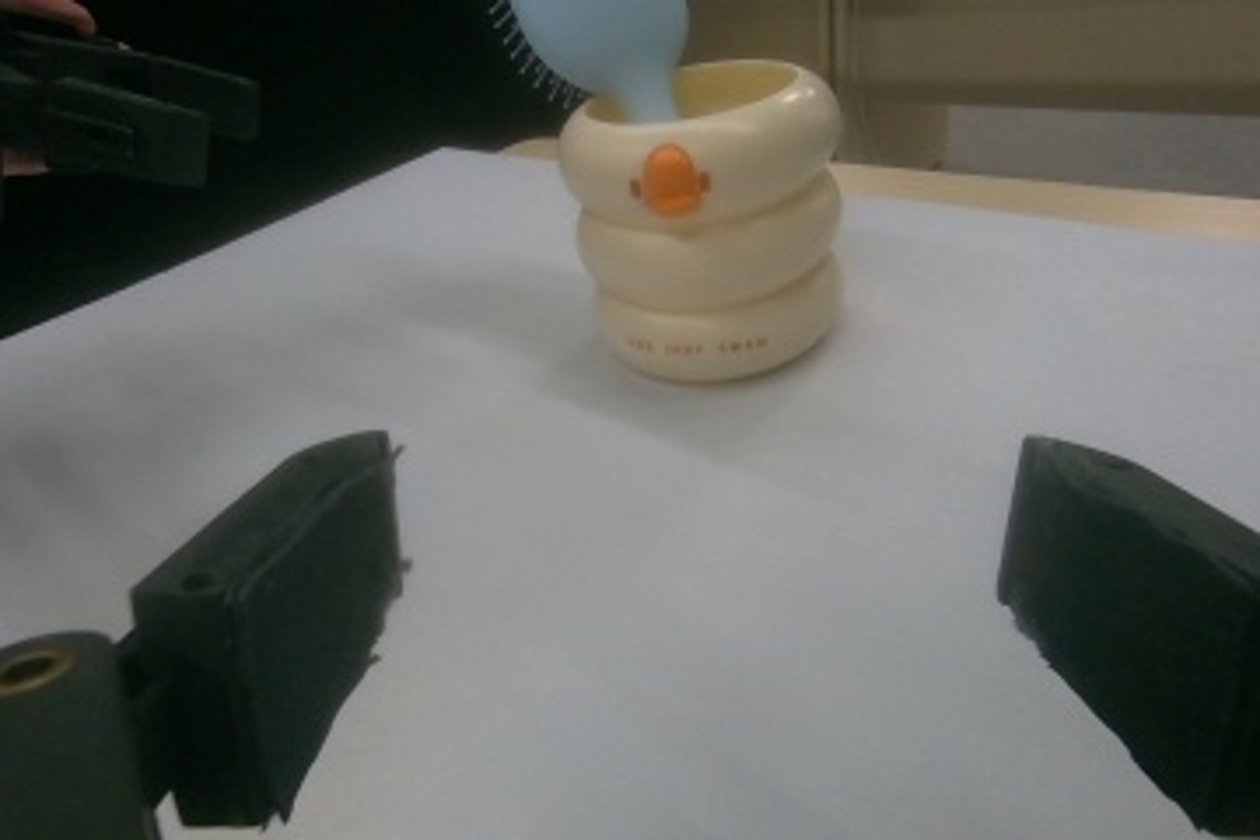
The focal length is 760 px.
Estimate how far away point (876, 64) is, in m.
1.546
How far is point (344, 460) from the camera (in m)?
0.086
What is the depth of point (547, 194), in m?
0.507
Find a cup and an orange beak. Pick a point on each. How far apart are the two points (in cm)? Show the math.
Cup: at (712, 218), depth ≈ 25.2 cm
Orange beak: at (670, 176), depth ≈ 24.1 cm
Difference across the image ≈ 1.8 cm
Depth difference = 25.2 − 24.1 = 1.1 cm
Total distance = √(difference across the image² + depth difference²) = √(1.8² + 1.1²) = 2.1 cm
